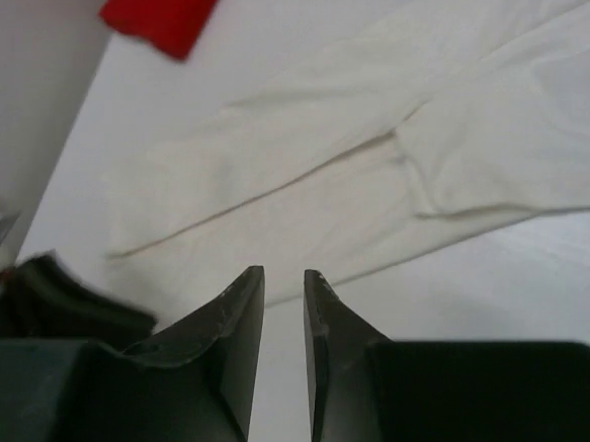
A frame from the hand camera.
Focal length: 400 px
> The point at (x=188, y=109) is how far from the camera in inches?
approximately 18.9 in
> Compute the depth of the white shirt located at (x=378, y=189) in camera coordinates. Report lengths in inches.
approximately 14.0 in
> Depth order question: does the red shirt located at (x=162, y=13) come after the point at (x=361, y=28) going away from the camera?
yes
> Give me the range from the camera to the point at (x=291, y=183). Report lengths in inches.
approximately 15.7 in
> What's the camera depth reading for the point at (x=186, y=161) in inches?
approximately 18.5 in
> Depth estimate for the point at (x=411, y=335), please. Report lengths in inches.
approximately 12.7 in
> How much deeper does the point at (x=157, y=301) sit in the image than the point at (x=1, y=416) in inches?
approximately 17.2 in
